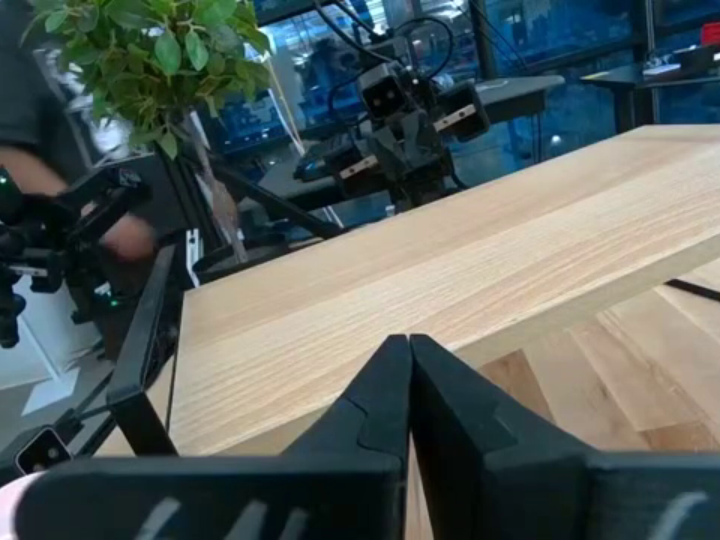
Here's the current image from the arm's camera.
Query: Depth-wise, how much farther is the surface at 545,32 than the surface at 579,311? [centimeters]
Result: 323.6 centimeters
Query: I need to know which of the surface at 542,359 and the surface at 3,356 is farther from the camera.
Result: the surface at 3,356
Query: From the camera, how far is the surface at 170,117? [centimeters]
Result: 57.5 centimeters
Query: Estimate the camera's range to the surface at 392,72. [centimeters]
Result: 57.2 centimeters
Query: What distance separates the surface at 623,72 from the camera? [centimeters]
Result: 260.0 centimeters
